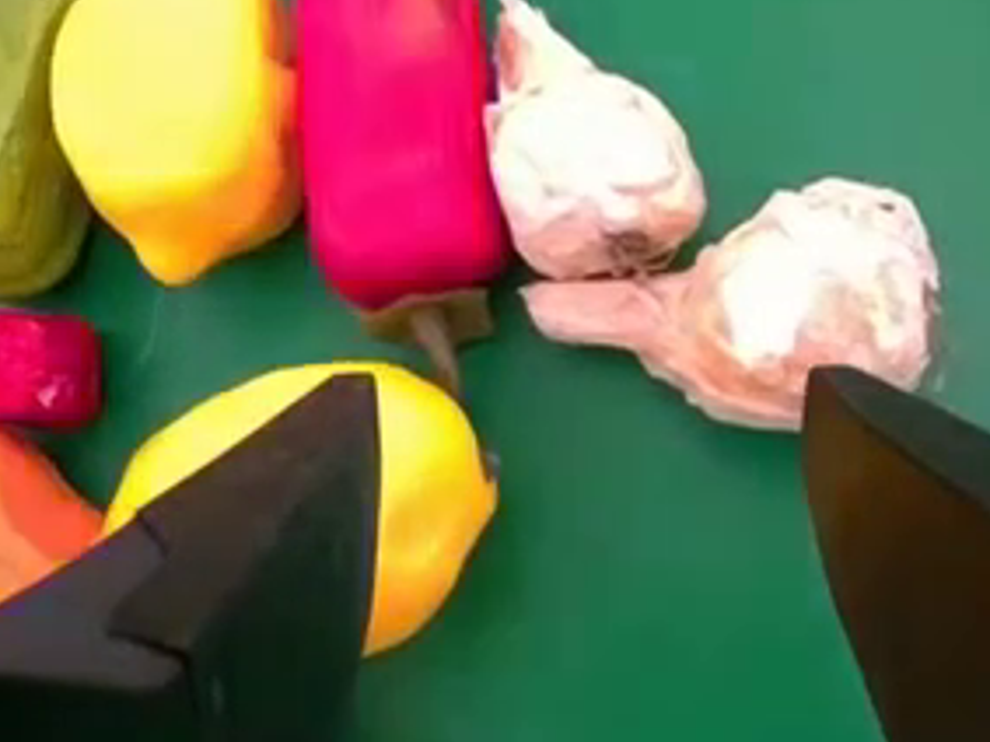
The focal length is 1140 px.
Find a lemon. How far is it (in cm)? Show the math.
Location: (176, 103)
Edges: (54, 122), (292, 105)
Apparent size = √((292 - 54)² + (122 - 105)²) = 239 px
Physical size ≈ 4.5 cm
Distance from the camera = focal length · physical size / apparent size = 1140 · 4.5 / 239 = 21.5 cm
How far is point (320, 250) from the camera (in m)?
0.208
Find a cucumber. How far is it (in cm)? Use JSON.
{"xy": [1, 29], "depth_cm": 23.3}
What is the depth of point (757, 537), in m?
0.198
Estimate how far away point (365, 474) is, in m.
0.096
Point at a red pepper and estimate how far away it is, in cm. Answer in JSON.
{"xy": [386, 43], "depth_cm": 21.2}
